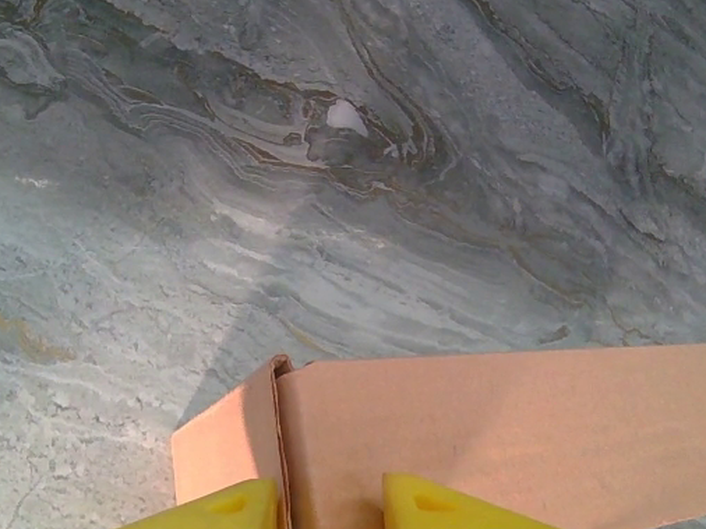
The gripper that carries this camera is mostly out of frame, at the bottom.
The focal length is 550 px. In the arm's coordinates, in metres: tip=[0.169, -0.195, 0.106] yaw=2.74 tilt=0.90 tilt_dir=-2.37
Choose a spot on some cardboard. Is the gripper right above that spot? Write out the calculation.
Cardboard: at (604, 444)
Spot straight below the gripper: (325, 508)
Gap right in the image ~ 0.068 m
Gap up in the image ~ 0.014 m
Image right, in the arm's axes = (cos(yaw), sin(yaw)) = (cos(2.74), sin(2.74)) = (-0.920, 0.391)
Image up, in the arm's axes = (-sin(yaw), cos(yaw)) = (-0.391, -0.920)
Move = gap right * image right + gap up * image up = 0.068 * (-0.920, 0.391) + 0.014 * (-0.391, -0.920) = (-0.068, 0.014) m
Goal = tip + move = (0.169, -0.195) + (-0.068, 0.014) = (0.101, -0.181) m
Length of the move = sqrt((-0.068)**2 + 0.014**2) = 0.069 m
Lined up (within 0.02 m)? 0.069 >= 0.02, so no
